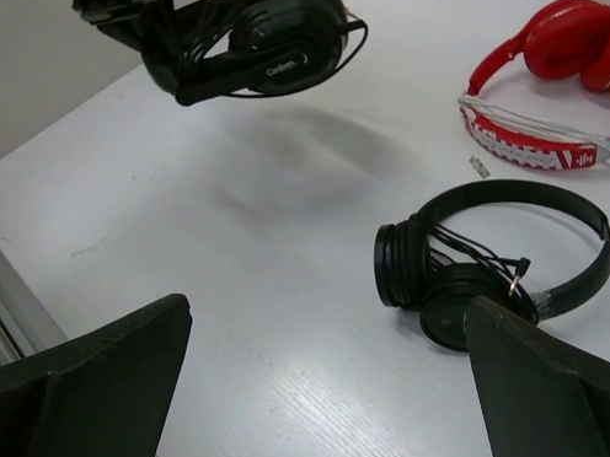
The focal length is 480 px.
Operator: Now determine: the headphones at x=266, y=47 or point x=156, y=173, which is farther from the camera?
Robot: Point x=156, y=173.
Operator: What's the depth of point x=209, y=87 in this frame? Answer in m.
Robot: Roughly 0.39 m.
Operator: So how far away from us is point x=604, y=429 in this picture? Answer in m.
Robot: Roughly 0.07 m.
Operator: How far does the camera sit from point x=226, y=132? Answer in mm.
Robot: Roughly 604 mm.
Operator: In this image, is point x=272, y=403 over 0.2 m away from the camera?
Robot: Yes.
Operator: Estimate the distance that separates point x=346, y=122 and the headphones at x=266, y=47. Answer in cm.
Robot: Roughly 20 cm.
